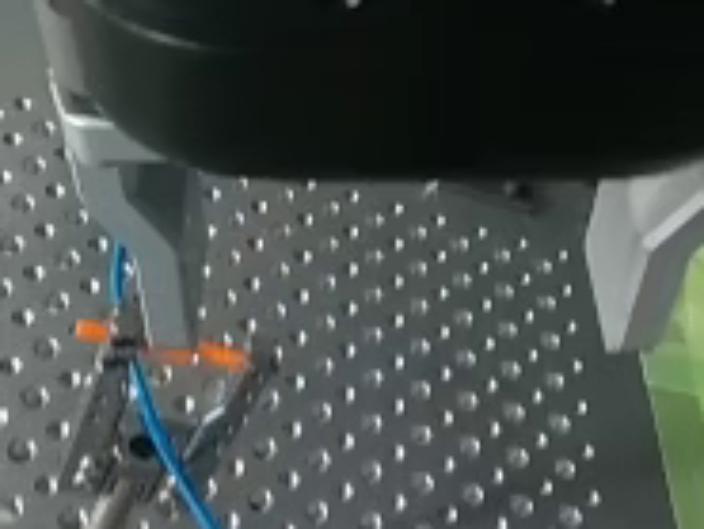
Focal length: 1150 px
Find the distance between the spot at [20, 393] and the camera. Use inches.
I'd say 15.0 in.
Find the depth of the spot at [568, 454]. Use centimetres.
45.0 cm or so.
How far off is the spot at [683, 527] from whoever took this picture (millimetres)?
That's 449 mm.
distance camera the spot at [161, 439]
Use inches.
It's 9.8 in away.
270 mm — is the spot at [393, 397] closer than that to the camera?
No
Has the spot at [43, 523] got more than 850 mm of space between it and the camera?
No
